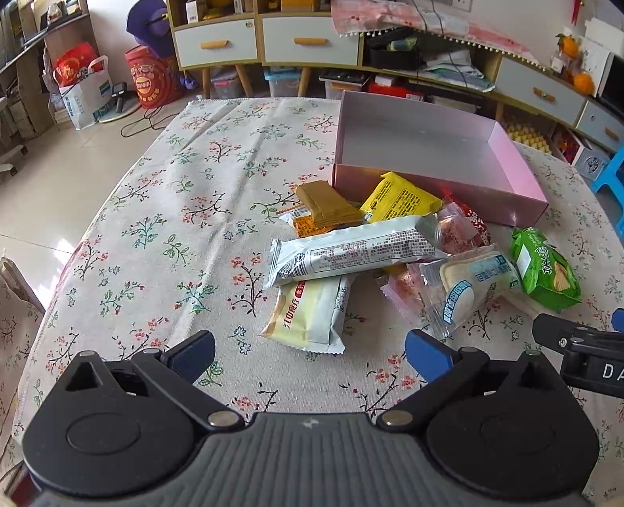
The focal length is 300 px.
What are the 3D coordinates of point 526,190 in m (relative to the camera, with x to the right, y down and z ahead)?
(0.270, -0.082, 0.293)

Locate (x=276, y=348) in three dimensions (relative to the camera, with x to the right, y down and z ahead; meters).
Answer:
(-0.026, 0.070, 0.209)

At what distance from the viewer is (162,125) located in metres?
1.06

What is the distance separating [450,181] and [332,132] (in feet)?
0.63

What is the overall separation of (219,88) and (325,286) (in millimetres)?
1254

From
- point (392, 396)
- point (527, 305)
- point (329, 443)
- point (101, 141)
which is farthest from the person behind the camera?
point (101, 141)

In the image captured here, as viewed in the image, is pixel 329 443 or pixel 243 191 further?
pixel 243 191

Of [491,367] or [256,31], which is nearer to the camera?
[491,367]

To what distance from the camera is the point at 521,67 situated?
0.73m

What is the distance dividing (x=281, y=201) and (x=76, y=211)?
3.217 feet

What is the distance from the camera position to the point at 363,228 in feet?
0.69

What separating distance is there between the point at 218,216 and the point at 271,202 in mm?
57

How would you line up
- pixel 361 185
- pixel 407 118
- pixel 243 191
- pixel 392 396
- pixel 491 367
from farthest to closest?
pixel 407 118, pixel 243 191, pixel 361 185, pixel 392 396, pixel 491 367

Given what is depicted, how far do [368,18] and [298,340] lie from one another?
1072mm

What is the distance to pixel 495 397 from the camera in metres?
0.06

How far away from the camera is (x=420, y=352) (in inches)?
4.76

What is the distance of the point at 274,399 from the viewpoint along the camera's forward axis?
18.6 centimetres

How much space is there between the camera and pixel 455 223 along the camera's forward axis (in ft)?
0.72

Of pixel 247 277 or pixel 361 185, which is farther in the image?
pixel 361 185

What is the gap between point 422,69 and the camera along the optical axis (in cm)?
89.4

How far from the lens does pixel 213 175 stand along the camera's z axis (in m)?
0.33

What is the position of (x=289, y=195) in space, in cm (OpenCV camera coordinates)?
(-2.4, -6.1, 30.7)

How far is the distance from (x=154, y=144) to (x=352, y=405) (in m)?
0.43
